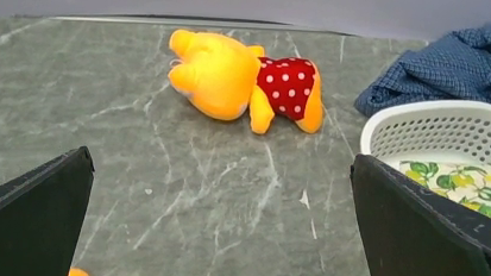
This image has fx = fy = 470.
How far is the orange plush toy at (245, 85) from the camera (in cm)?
57.1
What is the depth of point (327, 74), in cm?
67.6
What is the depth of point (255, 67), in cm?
55.9
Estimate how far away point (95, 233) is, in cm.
46.6
